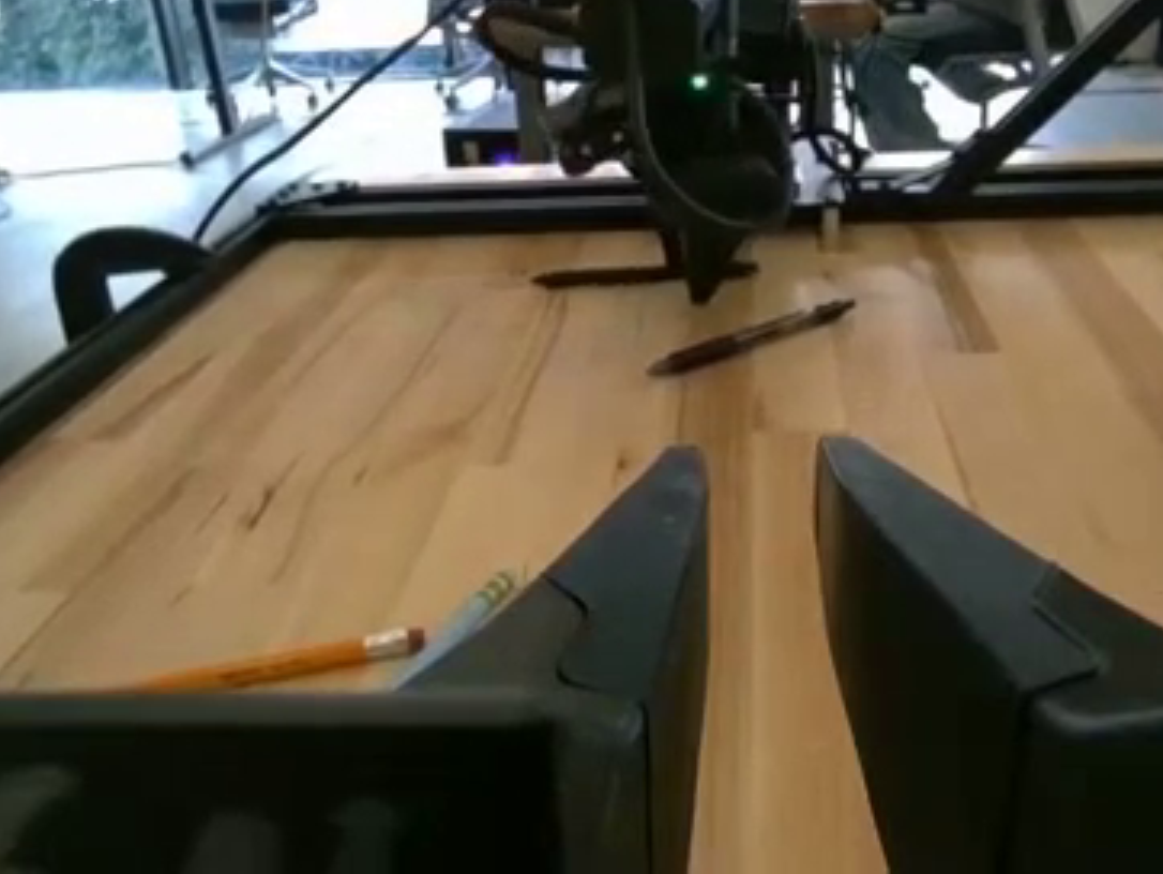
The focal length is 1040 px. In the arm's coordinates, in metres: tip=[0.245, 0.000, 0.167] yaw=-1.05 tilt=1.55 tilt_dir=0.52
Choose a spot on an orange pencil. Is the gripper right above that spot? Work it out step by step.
Orange pencil: pixel (396, 644)
Going straight down, the gripper lands: below the image
Offset right in the image ≈ -0.105 m
Offset up in the image ≈ 0.196 m
Image right, in the arm's axes = (cos(yaw), sin(yaw)) = (cos(-1.05), sin(-1.05)) = (0.498, -0.867)
Image up, in the arm's axes = (-sin(yaw), cos(yaw)) = (0.867, 0.498)
Move = offset right × image right + offset up × image up = -0.105 × (0.498, -0.867) + 0.196 × (0.867, 0.498) = (0.118, 0.189) m
Target = tip + move = (0.245, 0.000) + (0.118, 0.189) = (0.363, 0.189) m
Distance to move = √(0.118² + 0.189²) = 0.223 m
Lined up (within 0.02 m)? 0.223 ≥ 0.02, so no
